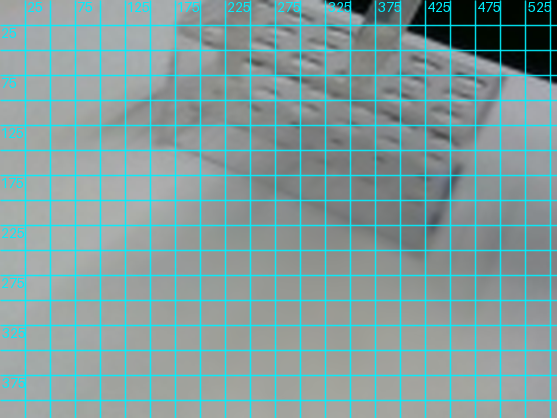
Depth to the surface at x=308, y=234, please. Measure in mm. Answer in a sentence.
I'd say 378 mm.

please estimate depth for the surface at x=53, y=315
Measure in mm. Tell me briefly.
Somewhere near 294 mm.

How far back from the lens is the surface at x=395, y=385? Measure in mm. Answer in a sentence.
The depth is 309 mm.

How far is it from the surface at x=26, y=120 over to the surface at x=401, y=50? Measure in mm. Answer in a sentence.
My estimate is 205 mm.

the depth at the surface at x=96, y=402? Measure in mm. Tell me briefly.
Somewhere near 266 mm.

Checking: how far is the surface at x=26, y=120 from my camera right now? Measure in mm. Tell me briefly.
Estimated at 401 mm.

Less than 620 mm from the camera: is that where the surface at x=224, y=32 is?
Yep

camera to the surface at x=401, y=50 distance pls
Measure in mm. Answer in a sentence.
It's roughly 407 mm from the lens.

